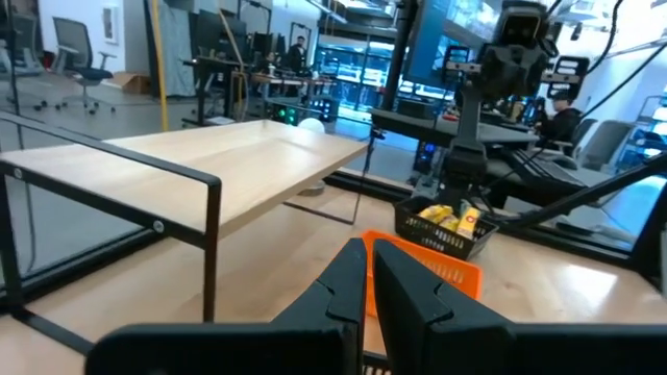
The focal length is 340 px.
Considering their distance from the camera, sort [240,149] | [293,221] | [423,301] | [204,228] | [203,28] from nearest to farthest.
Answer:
[423,301] → [204,228] → [240,149] → [293,221] → [203,28]

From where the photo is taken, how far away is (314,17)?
4029mm

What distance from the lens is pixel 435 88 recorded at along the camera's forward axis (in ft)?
3.97

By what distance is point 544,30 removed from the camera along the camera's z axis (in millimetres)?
443

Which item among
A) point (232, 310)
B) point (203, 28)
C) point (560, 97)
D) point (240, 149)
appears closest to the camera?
point (232, 310)

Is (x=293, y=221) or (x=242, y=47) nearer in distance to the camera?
(x=293, y=221)

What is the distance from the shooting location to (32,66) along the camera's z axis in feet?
11.64

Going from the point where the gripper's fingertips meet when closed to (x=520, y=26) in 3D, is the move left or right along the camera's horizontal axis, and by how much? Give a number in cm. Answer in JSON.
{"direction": "right", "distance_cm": 23.8}

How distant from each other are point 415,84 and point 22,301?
3.825ft

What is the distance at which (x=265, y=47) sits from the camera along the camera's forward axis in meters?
3.90

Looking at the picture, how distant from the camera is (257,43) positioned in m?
3.90

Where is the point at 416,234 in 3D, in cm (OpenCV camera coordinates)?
(13.6, 7.5, 57.4)

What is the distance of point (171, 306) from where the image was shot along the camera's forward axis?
34.2cm

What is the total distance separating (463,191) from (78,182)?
0.64 m

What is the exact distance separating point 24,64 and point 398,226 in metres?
4.66

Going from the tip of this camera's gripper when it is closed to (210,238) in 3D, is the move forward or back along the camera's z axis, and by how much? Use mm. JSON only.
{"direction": "forward", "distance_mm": 93}

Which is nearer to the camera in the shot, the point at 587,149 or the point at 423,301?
the point at 423,301

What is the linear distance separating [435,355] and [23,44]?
194.57 inches

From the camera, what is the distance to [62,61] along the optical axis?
3791 millimetres

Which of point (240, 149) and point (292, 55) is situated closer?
point (240, 149)

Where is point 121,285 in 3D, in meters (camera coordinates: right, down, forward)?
(-0.229, 0.101, 0.357)

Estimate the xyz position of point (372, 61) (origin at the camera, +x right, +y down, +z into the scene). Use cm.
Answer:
(40.8, -144.7, 377.6)

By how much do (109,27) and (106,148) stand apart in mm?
5359

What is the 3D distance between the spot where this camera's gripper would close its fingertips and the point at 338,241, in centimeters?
43.9

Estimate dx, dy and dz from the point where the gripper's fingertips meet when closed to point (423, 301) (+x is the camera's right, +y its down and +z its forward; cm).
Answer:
(0.7, 0.3, -4.4)

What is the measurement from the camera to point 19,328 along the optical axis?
0.942ft

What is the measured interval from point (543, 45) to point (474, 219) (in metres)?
0.28
